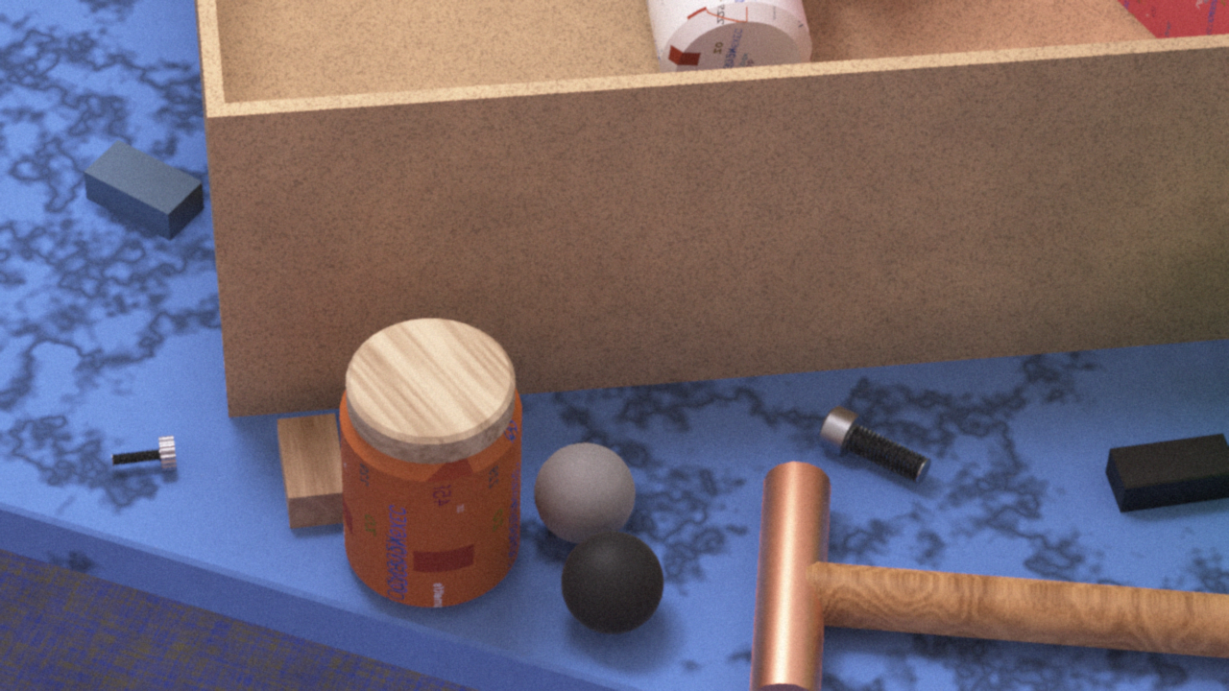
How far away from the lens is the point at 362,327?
1.50m

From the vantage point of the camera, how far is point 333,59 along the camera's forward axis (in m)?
1.66

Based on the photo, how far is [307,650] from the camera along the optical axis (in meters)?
2.33

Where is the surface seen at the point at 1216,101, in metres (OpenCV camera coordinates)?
(0.235, -0.095, 1.463)

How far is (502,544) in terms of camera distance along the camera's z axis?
1.45 meters

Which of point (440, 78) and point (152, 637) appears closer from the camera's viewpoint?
point (440, 78)

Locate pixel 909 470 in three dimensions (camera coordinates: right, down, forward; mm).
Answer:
(118, 50, 1500)

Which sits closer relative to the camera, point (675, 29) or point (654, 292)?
point (654, 292)

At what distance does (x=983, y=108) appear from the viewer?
1449mm

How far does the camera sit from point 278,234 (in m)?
1.45

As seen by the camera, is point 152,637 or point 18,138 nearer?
point 18,138

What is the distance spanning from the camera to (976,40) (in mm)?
1685

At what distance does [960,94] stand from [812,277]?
110 millimetres

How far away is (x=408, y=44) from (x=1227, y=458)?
1.372ft

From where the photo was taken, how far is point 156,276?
62.04 inches

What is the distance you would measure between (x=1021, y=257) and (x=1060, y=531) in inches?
4.42

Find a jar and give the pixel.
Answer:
[431, 463]

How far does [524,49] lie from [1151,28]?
0.928 feet

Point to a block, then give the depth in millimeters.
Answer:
(311,469), 1482 millimeters
